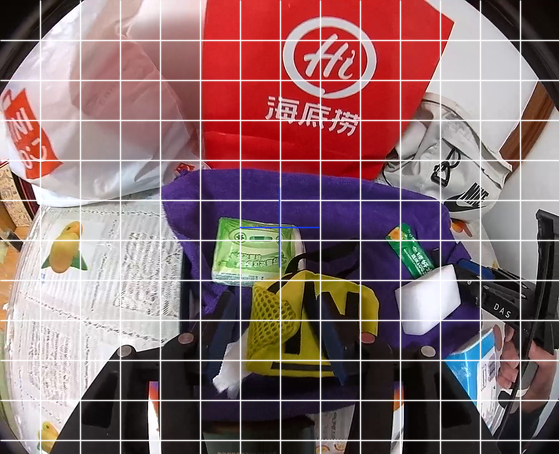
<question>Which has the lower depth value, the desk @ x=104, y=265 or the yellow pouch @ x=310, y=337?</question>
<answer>the yellow pouch</answer>
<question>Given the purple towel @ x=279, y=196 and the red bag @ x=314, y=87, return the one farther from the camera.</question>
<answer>the purple towel</answer>
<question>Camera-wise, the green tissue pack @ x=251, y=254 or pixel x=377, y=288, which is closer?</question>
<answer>the green tissue pack @ x=251, y=254</answer>
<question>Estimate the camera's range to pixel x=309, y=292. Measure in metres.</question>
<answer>0.140 metres</answer>
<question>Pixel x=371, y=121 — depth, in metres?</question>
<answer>0.185 metres</answer>
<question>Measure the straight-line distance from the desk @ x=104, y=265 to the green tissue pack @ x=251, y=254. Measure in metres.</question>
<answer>0.148 metres</answer>
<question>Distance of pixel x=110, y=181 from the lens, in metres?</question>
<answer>0.157 metres</answer>
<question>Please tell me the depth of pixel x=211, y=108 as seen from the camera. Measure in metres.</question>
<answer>0.178 metres</answer>
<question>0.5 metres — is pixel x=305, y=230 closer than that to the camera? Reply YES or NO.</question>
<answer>YES</answer>
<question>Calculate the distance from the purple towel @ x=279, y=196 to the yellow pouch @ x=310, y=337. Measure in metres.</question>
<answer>0.138 metres</answer>
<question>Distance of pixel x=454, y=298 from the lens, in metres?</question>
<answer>0.166 metres</answer>
